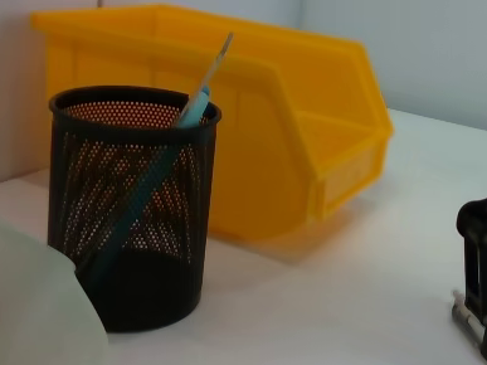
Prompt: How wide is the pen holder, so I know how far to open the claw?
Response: 76mm

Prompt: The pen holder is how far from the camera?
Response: 346mm

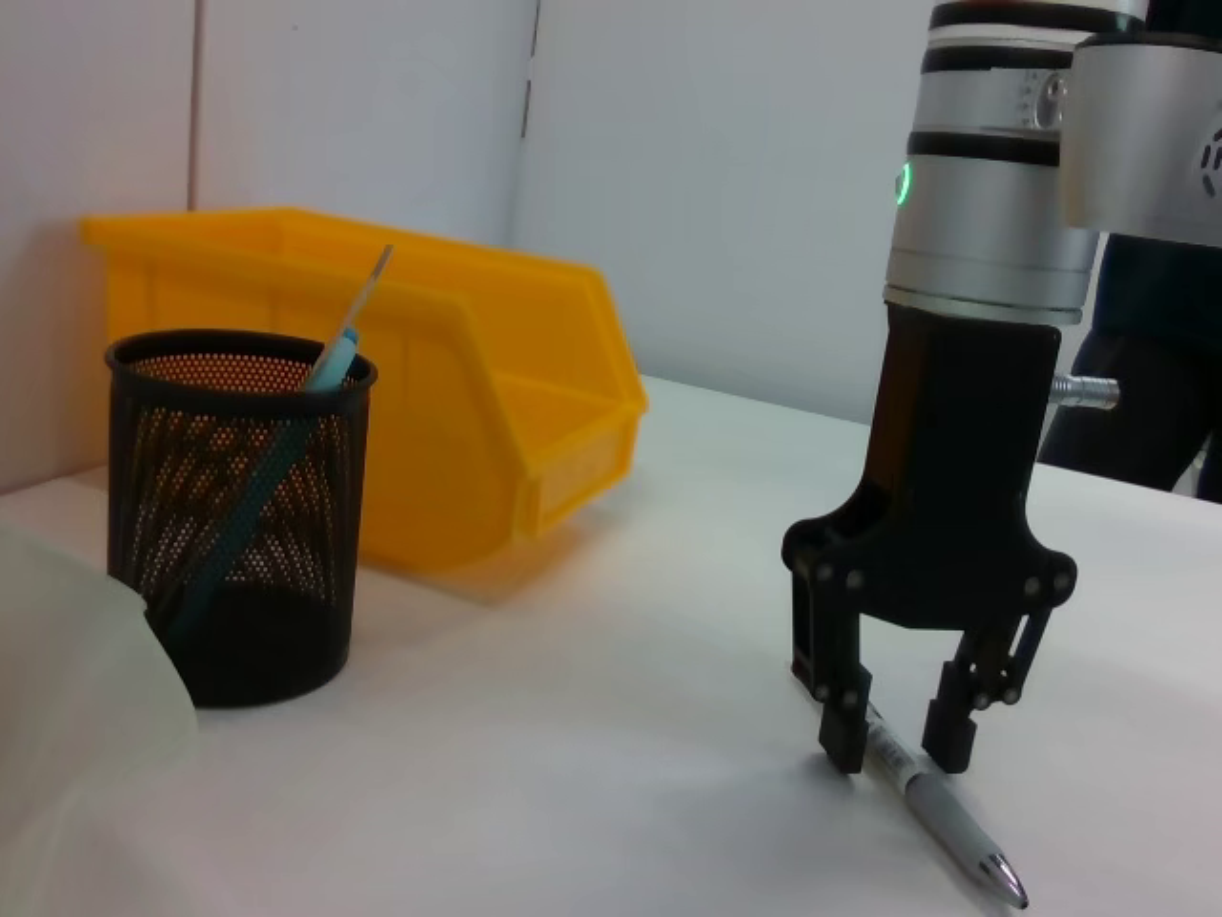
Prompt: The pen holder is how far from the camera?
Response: 347mm

